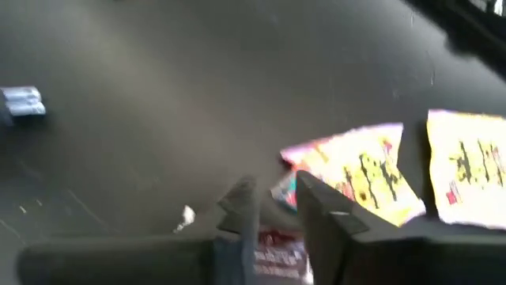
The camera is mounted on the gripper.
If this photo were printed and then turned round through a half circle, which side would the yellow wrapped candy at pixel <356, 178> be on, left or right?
left

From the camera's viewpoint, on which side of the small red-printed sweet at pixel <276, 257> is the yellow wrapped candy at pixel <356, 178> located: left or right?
right

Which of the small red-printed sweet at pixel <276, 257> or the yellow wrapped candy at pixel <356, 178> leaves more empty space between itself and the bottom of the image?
the yellow wrapped candy

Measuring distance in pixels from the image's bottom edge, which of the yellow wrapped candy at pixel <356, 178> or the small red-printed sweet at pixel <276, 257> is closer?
the small red-printed sweet

